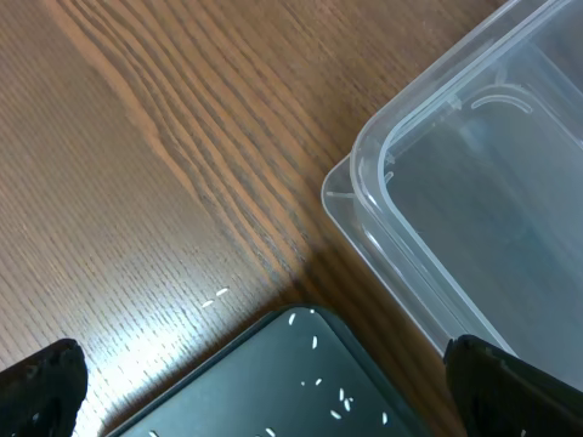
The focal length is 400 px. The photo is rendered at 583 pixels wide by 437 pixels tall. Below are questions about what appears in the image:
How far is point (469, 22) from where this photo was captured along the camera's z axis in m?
0.23

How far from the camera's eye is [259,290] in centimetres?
22.4

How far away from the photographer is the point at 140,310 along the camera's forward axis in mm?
224

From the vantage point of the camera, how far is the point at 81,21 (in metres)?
0.23

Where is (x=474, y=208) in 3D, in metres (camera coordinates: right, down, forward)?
(0.100, -0.006, 0.224)

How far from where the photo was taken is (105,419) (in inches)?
8.71

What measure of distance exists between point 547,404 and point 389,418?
0.559 ft

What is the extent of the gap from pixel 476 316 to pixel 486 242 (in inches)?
1.60

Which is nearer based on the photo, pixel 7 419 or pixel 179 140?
pixel 7 419

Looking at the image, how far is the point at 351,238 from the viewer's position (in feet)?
0.73

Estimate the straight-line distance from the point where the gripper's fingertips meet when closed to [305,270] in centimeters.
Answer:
13.0

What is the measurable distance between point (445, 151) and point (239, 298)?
0.14m

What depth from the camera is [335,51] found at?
23.0 cm

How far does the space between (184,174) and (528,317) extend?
207 millimetres

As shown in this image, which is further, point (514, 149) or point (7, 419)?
point (514, 149)

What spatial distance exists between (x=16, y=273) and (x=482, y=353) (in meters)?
0.25

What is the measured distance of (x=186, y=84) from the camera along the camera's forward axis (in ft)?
0.76

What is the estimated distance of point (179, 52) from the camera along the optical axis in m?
0.23

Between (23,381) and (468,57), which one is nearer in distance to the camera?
(23,381)

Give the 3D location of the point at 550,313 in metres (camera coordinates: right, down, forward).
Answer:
(0.139, 0.052, 0.222)

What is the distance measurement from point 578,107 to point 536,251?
83 mm

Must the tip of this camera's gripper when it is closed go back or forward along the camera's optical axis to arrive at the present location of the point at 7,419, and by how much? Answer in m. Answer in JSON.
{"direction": "back", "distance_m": 0.027}

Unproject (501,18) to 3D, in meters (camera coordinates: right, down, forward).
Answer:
(0.117, -0.112, 0.229)

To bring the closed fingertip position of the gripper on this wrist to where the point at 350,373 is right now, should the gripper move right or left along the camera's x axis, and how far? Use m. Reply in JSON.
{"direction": "right", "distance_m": 0.040}

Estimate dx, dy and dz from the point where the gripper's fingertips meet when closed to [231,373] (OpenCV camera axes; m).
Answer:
(-0.026, 0.053, 0.123)
